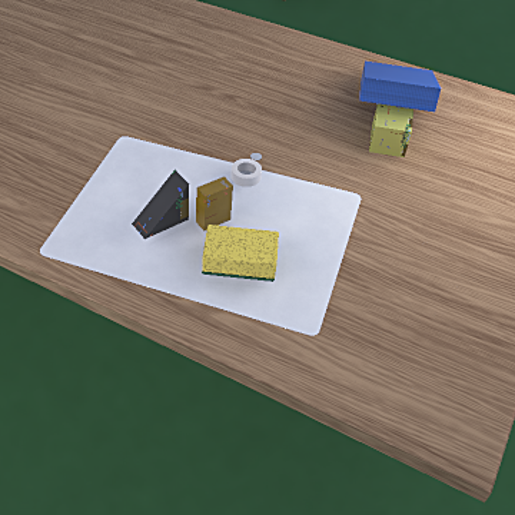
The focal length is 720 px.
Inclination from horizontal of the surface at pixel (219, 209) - 90°
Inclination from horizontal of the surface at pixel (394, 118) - 0°
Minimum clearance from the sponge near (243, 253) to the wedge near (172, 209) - 2.3 in
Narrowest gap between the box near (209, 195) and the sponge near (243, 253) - 0.9 in
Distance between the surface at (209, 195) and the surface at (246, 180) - 5.4 in
